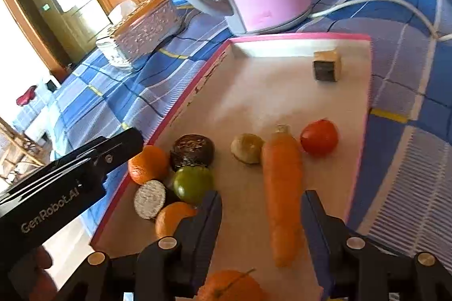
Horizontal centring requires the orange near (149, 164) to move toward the right.
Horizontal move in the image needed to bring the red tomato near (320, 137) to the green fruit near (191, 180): left.
